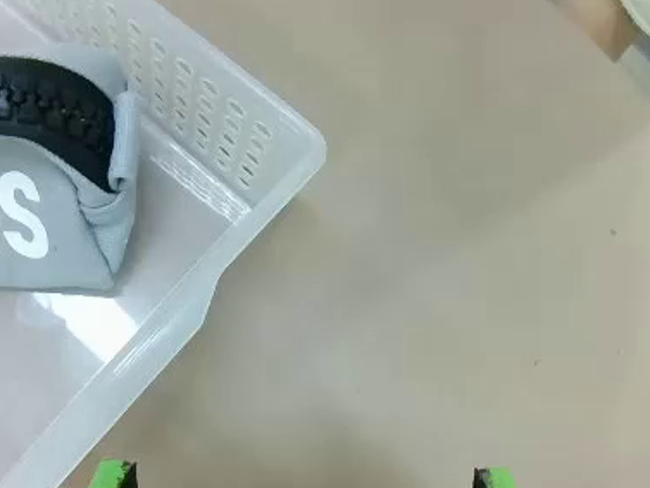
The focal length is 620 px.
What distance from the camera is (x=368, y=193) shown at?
0.288 m

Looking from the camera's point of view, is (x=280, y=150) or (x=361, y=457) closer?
(x=280, y=150)

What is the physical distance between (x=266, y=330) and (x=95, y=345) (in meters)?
0.073

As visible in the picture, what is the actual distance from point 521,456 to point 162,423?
0.547 ft

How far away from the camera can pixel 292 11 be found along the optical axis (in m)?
0.300

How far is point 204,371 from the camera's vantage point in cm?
25.4

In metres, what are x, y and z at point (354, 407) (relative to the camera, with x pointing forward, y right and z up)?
(0.264, 0.013, -0.071)

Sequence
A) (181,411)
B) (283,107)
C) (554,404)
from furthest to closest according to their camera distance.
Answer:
(554,404) → (181,411) → (283,107)

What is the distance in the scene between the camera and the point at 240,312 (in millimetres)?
263

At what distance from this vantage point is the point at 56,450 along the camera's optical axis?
0.173 m

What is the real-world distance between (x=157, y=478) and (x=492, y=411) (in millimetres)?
154

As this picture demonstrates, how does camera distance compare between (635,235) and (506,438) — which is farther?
(635,235)

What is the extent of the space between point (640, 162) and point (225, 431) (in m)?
0.271

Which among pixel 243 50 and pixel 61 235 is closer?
pixel 61 235

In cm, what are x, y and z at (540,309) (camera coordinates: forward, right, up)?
(29.4, 10.7, -3.1)

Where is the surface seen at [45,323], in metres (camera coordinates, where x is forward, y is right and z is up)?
(0.241, -0.117, -0.032)

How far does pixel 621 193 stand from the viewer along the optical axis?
0.321 m

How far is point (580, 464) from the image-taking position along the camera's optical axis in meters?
0.281

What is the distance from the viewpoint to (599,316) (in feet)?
0.988

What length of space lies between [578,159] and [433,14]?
0.109m

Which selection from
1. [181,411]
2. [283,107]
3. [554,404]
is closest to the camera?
[283,107]

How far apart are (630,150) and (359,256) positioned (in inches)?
7.07

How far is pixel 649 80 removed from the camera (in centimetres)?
119.0
